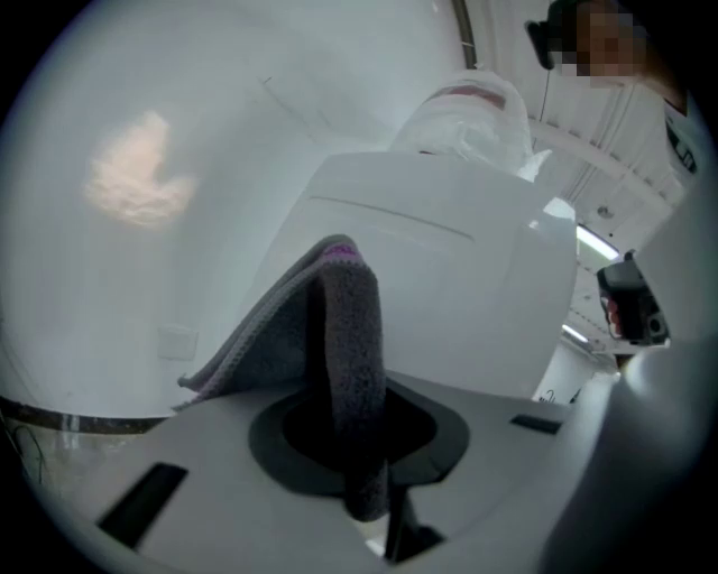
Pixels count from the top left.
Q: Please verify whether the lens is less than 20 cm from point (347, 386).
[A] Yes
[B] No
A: [A]
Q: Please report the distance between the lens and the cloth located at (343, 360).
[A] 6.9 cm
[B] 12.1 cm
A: [A]
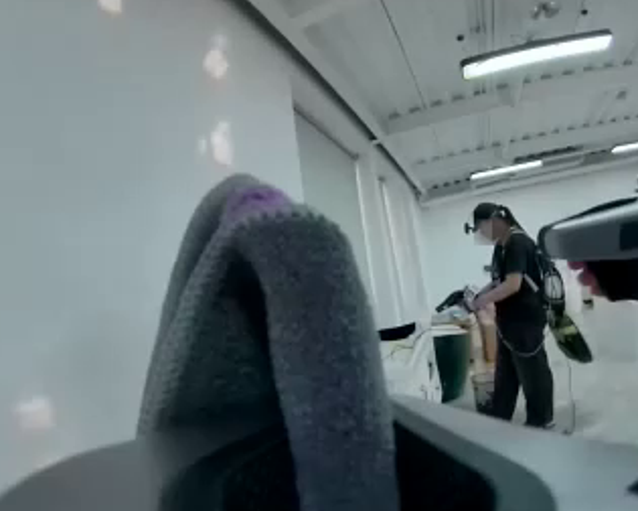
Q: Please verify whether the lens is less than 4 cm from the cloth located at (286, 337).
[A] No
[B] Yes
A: [A]
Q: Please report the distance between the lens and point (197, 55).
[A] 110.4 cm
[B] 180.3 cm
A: [A]
